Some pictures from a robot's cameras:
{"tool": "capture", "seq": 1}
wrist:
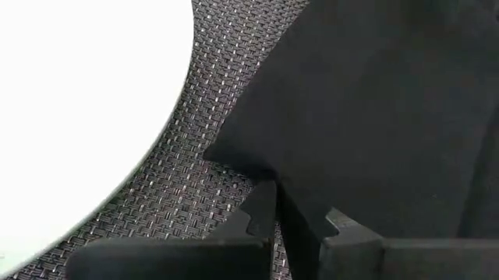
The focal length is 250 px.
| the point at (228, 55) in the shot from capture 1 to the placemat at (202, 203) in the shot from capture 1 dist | 82mm |
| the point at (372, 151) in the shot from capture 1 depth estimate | 130mm |
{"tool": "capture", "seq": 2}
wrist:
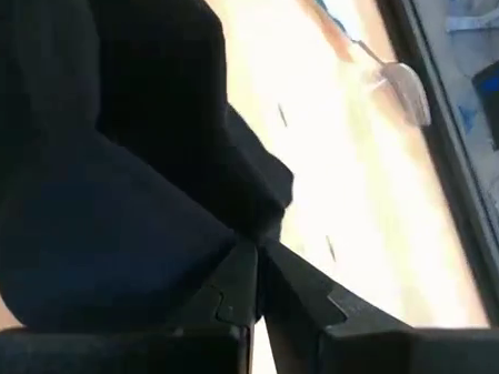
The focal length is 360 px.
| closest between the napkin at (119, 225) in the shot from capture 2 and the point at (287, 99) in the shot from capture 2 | The napkin at (119, 225) in the shot from capture 2 |
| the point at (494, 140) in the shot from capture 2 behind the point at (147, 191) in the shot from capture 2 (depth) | 2141mm |
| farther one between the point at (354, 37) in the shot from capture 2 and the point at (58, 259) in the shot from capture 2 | The point at (354, 37) in the shot from capture 2 |
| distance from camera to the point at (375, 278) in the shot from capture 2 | 248mm |
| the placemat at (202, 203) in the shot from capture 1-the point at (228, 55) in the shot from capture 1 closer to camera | The placemat at (202, 203) in the shot from capture 1 |
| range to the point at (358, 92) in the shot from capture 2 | 273mm |
